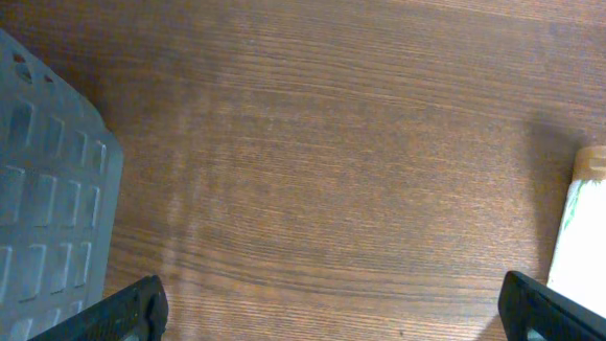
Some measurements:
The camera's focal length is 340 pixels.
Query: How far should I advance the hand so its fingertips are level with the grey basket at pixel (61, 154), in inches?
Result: 4.4in from the fingertips.
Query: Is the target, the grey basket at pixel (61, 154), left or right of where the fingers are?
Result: My answer: left.
